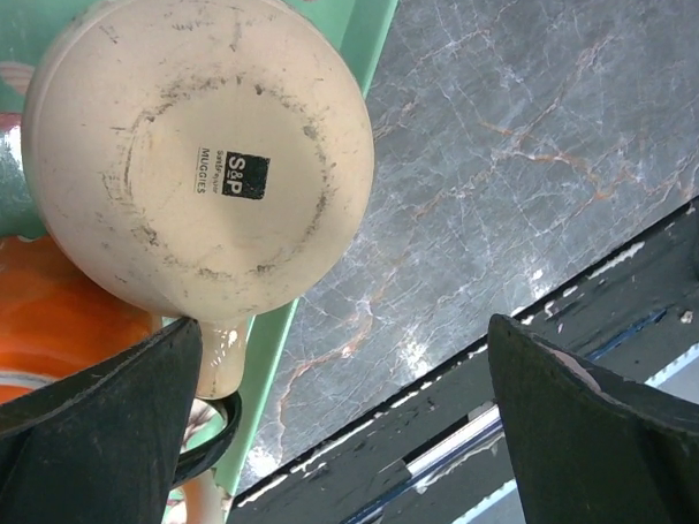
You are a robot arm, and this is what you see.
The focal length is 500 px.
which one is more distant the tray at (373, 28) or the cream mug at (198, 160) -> The tray
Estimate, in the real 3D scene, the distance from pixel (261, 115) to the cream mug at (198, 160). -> About 1.8 cm
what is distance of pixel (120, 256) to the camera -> About 12.2 cm
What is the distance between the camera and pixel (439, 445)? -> About 30.8 cm
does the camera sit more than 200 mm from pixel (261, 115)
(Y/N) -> N
